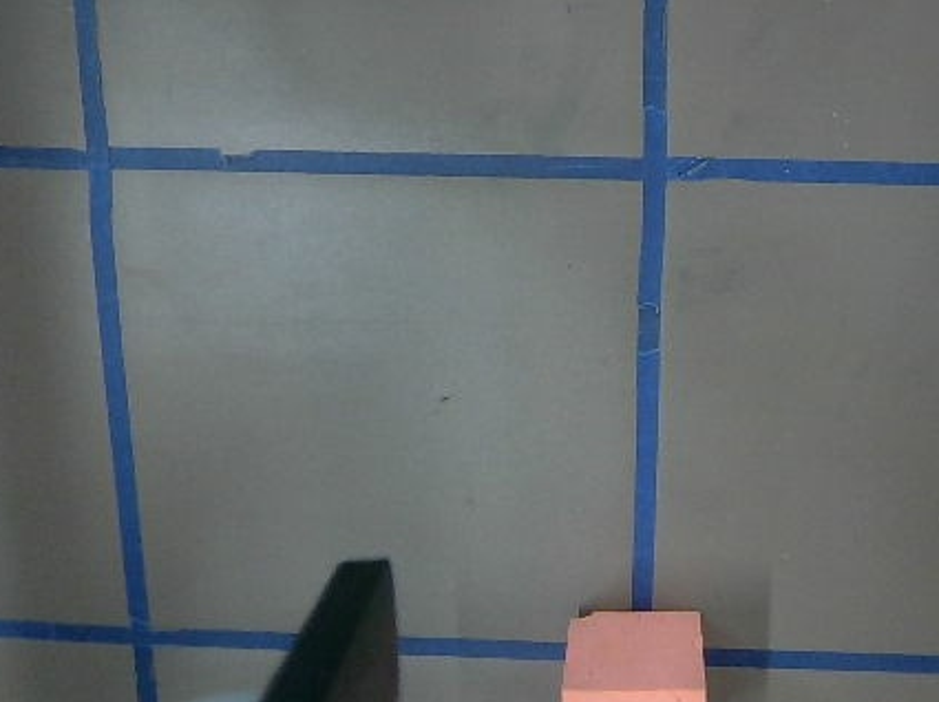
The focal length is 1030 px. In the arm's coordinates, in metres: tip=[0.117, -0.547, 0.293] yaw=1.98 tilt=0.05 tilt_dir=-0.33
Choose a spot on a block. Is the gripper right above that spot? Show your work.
Block: at (632, 676)
Spot straight below the gripper: (676, 240)
Gap right in the picture ~ -0.021 m
Gap up in the picture ~ -0.183 m
Picture right, in the arm's axes = (cos(yaw), sin(yaw)) = (cos(1.98), sin(1.98)) = (-0.398, 0.917)
Picture up, in the arm's axes = (-sin(yaw), cos(yaw)) = (-0.917, -0.398)
Move = gap right * picture right + gap up * picture up = -0.021 * (-0.398, 0.917) + (-0.183) * (-0.917, -0.398) = (0.176, 0.054) m
Goal = tip + move = (0.117, -0.547) + (0.176, 0.054) = (0.293, -0.493) m
Length of the move = sqrt(0.176**2 + 0.054**2) = 0.184 m
Lined up (within 0.02 m)? 0.184 >= 0.02, so no
